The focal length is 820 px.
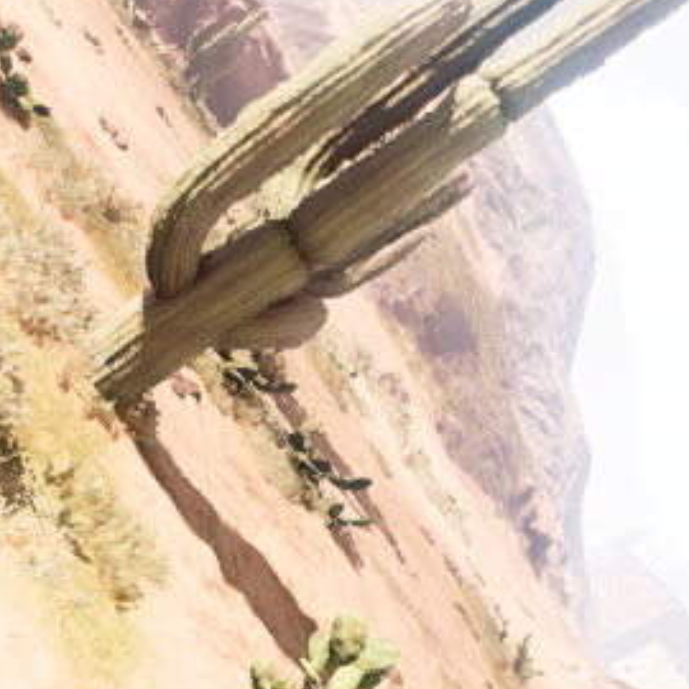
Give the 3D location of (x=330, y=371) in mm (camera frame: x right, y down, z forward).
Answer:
(-314, 591, 15643)

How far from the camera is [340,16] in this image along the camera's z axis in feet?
213

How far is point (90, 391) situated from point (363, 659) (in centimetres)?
182

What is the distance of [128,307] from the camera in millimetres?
4222

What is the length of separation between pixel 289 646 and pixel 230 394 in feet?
10.00

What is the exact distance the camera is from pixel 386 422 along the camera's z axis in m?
21.0

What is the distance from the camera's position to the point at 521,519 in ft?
162

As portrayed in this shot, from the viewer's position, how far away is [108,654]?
2533mm

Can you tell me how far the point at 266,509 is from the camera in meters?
6.06

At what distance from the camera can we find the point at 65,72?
9.09 metres

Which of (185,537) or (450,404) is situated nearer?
(185,537)

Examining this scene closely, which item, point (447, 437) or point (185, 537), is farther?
point (447, 437)

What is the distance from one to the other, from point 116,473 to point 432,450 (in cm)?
2891

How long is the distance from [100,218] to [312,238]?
2926mm

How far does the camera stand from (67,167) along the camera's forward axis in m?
6.35

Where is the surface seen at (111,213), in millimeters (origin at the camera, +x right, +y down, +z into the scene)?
(-1872, -1005, 6586)

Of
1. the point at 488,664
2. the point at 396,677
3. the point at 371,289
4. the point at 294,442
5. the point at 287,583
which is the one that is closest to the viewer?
the point at 287,583

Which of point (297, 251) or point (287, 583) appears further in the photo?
point (287, 583)

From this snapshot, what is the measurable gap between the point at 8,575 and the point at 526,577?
149 ft

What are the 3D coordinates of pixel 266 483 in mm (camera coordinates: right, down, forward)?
(-629, 1128, 6415)

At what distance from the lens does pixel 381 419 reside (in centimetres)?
2057

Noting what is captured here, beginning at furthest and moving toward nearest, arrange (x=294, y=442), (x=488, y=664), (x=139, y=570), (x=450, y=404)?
1. (x=450, y=404)
2. (x=488, y=664)
3. (x=294, y=442)
4. (x=139, y=570)

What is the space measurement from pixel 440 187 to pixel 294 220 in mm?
5858
